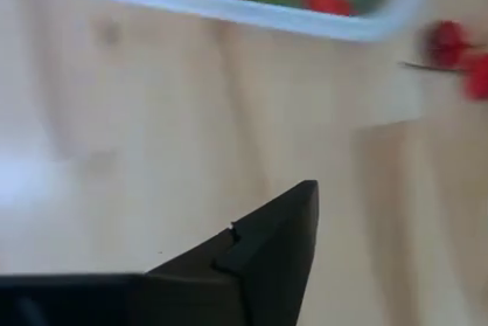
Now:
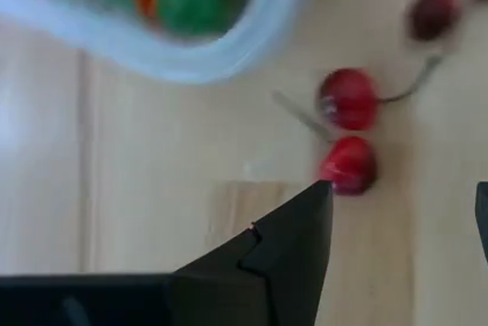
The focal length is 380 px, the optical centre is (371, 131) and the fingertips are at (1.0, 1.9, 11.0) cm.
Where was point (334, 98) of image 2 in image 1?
[440, 45]
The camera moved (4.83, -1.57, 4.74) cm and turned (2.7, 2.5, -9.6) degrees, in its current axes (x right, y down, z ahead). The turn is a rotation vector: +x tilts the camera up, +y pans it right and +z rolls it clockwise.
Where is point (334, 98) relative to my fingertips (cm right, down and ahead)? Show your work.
Same point in image 1: (440, 45)
Lens distortion: small
With the camera's turn undone = (440, 45) rotated by (-2.7, -2.5, 9.6) degrees = (434, 75)
Disparity in x = 434 - 334 = 100 px
Pixels from centre = 434 - 371 = 63 px
Depth = (focal length · move right - pixels from centre · move ahead) / disparity = (380 · 4.83 - 63 · 4.74) / 100 = (1835.4 - 298.62) / 100 = 1536.78 / 100 = 15.4 cm
Right of the camera = (x - centre x) · depth / focal length = (334 - 371) · 15.4 / 380 = -1.5 cm
Down from the camera = (y - centre y) · depth / focal length = (98 - 131) · 15.4 / 380 = -1.3 cm
From the fingertips = (right, down, depth) - fingertips = (-1.5, -1.3, 15.4) - (1.0, 1.9, 11.0) = (-2.5, -3.2, 4.4) cm
Between the fingers? no
